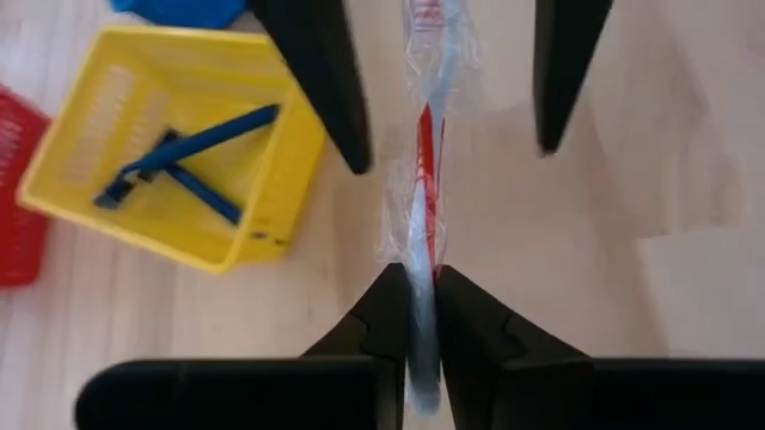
How wide should I open the fingers to get around the yellow tray? (in meters) Answer in JSON.
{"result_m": 0.148}

